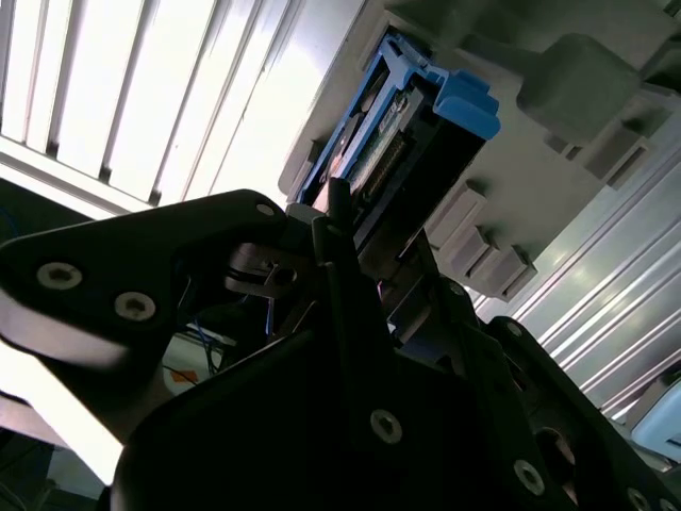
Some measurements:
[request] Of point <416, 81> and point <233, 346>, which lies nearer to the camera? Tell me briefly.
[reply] The nearer one is point <416, 81>.
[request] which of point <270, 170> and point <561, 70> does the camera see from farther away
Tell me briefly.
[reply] Point <270, 170> is farther.
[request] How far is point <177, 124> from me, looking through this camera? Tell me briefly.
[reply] Estimated at 29.9 cm.
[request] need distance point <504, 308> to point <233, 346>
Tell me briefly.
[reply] Somewhere around 99.9 cm.
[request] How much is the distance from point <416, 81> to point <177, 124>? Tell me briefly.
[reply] They're about 21.5 cm apart.
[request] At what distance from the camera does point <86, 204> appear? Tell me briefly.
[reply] Somewhere near 33.3 cm.
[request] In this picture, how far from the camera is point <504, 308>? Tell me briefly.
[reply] Around 37.0 cm.
